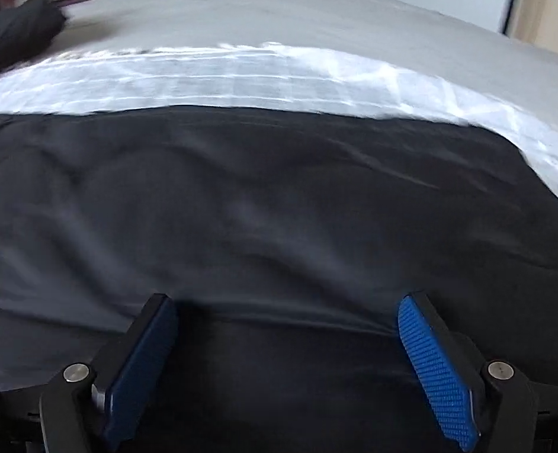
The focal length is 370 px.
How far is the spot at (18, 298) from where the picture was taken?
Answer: Estimated at 112 millimetres.
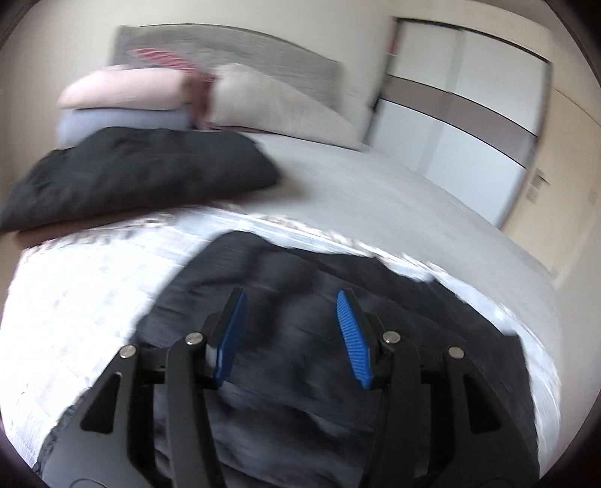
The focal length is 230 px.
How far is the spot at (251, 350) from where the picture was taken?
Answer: Estimated at 202 millimetres.
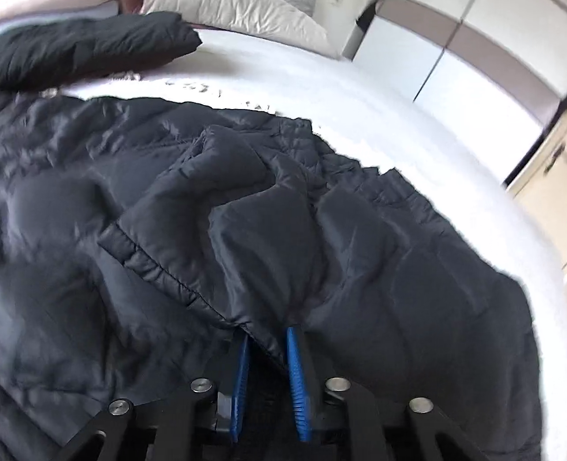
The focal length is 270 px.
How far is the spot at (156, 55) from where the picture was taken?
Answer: Estimated at 379 millimetres.
